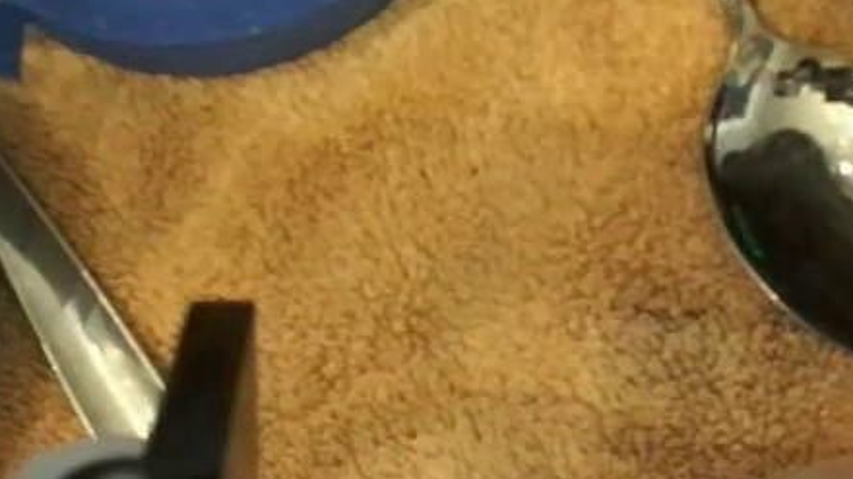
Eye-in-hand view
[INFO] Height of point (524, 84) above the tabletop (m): 0.000
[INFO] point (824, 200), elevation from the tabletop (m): 0.018
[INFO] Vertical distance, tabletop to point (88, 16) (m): 0.028
